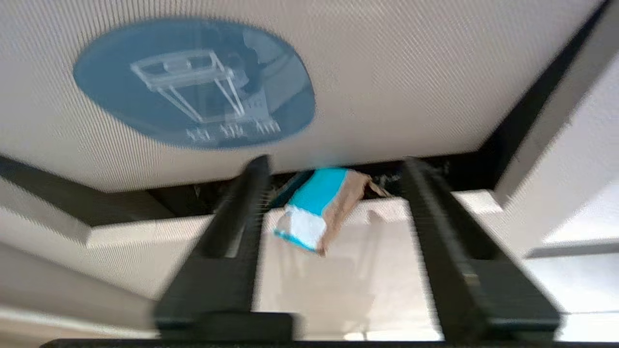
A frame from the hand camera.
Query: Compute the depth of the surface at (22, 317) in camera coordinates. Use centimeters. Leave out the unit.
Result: 23.8
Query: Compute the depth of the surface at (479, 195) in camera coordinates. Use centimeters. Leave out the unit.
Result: 19.9
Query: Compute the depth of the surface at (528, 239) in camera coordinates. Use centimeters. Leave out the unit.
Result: 23.9
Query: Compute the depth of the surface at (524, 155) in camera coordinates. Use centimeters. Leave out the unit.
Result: 16.3
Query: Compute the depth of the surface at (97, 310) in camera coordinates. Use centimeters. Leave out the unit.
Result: 29.6
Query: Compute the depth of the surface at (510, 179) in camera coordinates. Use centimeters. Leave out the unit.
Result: 17.9
